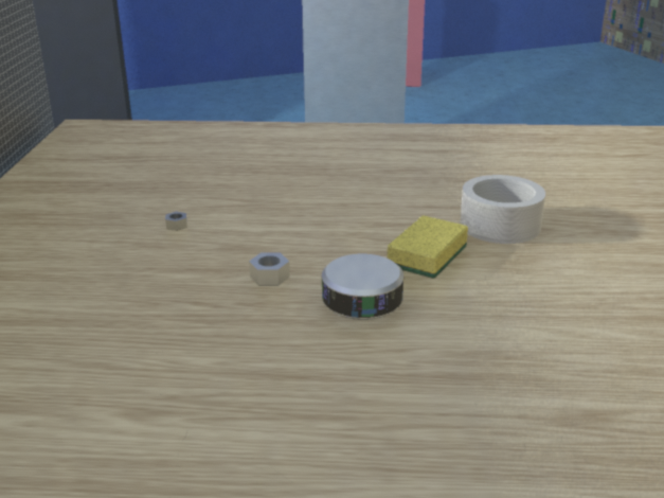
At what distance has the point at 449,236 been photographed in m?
0.91

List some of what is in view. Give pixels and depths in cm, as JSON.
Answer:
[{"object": "can", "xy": [362, 286], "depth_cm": 79.8}, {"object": "sponge", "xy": [428, 246], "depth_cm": 89.1}, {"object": "nut", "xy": [269, 269], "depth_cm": 86.0}]

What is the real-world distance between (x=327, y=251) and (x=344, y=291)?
0.500 feet

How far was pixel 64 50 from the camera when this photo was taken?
2602 millimetres

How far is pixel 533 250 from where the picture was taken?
940 millimetres

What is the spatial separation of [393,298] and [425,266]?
0.09 metres

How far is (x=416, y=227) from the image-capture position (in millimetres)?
934

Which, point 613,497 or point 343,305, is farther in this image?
point 343,305

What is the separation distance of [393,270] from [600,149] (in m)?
0.57

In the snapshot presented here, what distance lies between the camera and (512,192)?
1.01 m

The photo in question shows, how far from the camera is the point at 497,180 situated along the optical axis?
101.3 cm

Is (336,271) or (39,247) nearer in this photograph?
(336,271)

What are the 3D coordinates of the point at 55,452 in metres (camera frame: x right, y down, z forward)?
(-0.220, 0.163, 0.636)

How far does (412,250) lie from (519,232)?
0.15 metres

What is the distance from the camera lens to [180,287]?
868 mm

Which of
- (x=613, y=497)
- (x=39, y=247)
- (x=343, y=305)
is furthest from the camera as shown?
(x=39, y=247)

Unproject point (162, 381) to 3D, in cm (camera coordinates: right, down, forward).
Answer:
(-15.2, 12.0, 71.8)

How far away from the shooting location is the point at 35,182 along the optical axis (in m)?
1.13
